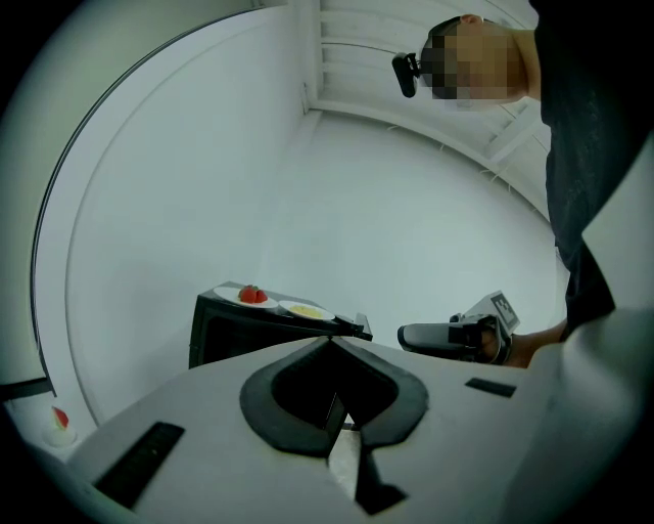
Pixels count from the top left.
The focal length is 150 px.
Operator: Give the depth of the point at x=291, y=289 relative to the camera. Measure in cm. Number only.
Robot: 105.5
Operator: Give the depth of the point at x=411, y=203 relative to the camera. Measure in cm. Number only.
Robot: 116.3
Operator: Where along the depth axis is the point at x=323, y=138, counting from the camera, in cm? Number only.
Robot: 122.8
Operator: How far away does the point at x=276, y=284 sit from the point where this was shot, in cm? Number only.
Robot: 105.6
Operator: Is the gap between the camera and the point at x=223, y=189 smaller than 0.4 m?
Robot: Nope
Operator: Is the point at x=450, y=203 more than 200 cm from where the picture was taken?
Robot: Nope
